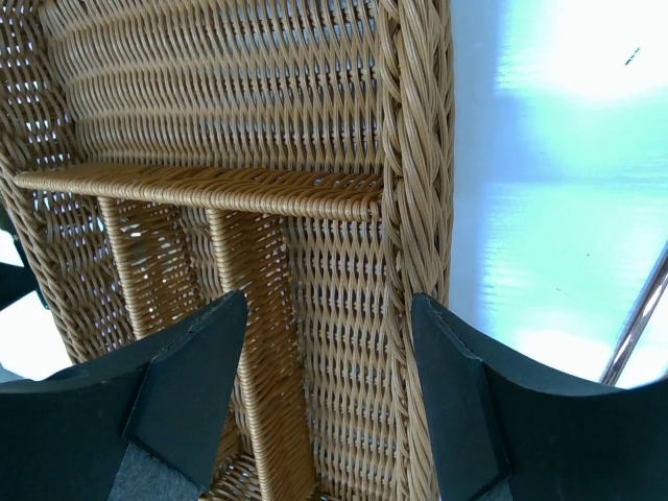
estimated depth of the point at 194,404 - 10 cm.
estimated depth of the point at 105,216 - 23 cm.
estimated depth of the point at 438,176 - 18 cm.
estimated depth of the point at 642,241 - 17 cm.
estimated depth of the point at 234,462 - 35 cm.
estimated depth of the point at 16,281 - 40 cm.
